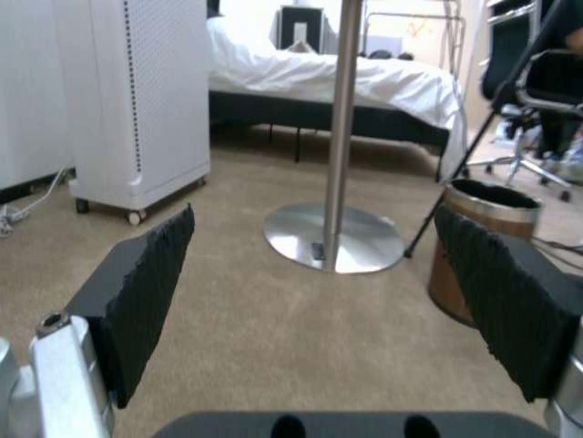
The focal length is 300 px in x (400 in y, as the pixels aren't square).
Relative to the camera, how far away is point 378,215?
1.377 metres

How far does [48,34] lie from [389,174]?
1922 mm

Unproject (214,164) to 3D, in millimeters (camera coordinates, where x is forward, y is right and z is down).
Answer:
(1918, -505, -265)

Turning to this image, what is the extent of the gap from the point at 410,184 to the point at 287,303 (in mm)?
1342

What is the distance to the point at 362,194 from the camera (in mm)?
1626

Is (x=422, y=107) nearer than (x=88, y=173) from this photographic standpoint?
No

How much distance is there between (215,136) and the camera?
8.992 ft

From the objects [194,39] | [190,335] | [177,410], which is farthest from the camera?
[194,39]

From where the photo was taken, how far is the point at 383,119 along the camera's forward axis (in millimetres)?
2014

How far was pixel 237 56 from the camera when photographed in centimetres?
207.7

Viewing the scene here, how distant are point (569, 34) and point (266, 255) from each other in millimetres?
1884

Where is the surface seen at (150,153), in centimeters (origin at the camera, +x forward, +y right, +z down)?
(111.3, -53.8, -18.5)

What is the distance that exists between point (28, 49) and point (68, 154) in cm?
36.4

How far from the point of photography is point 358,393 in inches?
22.70

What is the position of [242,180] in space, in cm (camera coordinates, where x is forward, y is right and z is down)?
(166.7, -28.4, -16.0)

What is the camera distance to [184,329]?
68.9 cm

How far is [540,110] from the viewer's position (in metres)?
1.834

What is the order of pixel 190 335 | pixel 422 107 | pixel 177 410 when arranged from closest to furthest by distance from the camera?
1. pixel 177 410
2. pixel 190 335
3. pixel 422 107

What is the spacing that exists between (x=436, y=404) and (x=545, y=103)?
74.45 inches

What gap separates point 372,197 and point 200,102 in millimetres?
951

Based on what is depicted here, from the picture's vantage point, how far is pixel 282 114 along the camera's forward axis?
7.029 ft
